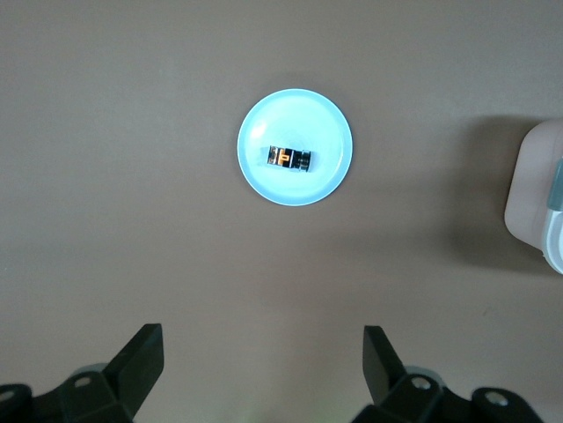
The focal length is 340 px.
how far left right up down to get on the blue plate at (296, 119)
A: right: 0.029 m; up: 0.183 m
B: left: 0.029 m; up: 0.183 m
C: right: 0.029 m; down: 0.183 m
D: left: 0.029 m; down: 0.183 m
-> A
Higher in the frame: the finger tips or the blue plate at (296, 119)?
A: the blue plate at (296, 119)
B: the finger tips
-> A
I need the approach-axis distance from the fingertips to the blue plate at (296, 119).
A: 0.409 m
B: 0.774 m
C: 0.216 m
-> A
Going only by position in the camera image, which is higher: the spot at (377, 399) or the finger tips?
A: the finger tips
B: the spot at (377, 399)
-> A
